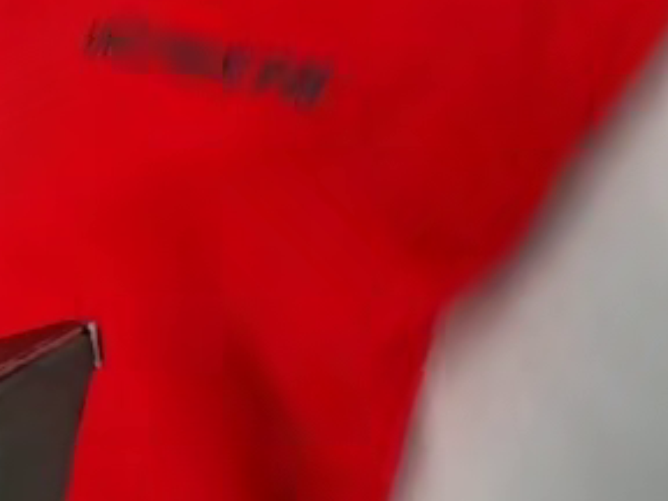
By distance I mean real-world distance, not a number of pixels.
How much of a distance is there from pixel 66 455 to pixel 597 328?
6.3cm

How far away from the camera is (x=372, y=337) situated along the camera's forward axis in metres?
0.129

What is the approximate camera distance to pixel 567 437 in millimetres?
113

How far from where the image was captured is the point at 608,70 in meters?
0.111

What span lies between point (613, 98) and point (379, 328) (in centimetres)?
4.5

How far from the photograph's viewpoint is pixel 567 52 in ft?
0.374

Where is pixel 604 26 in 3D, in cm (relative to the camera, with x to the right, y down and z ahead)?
(3.4, -2.8, 11.2)

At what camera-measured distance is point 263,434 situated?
0.137m

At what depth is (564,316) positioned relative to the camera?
114mm

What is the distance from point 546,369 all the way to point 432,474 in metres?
0.023

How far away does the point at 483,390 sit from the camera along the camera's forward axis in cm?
12.0

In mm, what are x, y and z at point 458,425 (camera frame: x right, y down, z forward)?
(17, 24, 122)

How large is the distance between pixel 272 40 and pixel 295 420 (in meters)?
0.062

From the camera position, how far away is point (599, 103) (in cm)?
11.2

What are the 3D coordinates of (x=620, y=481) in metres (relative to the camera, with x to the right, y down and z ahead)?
(0.035, 0.028, 0.108)

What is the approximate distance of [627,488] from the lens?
10.7 centimetres
